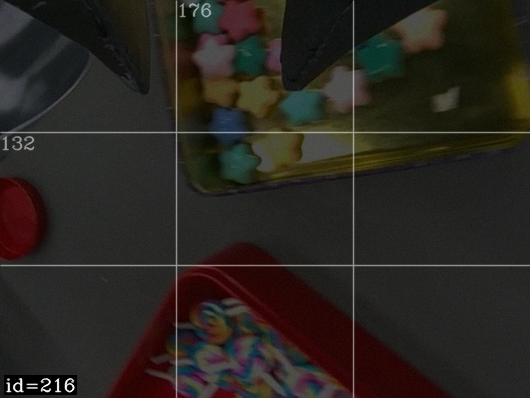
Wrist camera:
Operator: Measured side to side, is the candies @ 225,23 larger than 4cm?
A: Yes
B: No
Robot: B
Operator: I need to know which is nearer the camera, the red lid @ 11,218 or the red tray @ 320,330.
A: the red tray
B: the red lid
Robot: A
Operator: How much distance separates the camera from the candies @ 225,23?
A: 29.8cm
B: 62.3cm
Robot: A
